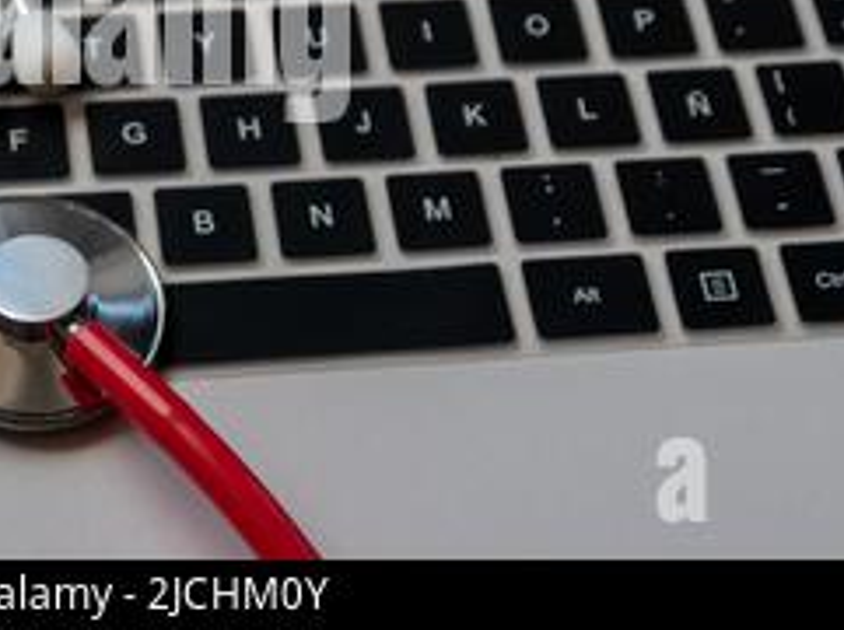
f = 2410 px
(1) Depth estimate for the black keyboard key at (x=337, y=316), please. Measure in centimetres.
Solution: 39.0
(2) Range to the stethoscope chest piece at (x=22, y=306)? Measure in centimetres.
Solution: 37.8
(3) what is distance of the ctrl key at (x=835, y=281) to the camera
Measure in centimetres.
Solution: 39.7
